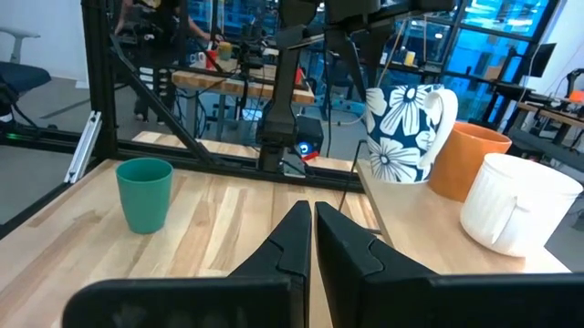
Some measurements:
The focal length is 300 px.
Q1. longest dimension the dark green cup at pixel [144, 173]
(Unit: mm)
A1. 118 mm or so.

